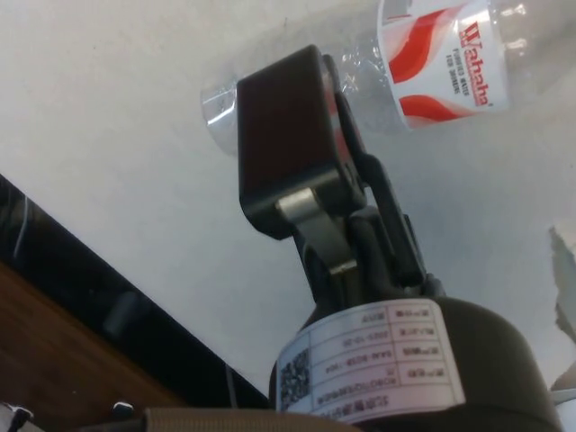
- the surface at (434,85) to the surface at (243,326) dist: 36 cm
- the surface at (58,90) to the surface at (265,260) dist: 21 cm
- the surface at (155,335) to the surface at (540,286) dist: 45 cm
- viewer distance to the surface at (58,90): 39 cm
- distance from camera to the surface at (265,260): 47 cm
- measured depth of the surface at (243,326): 55 cm
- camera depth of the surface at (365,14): 30 cm
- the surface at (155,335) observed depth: 68 cm
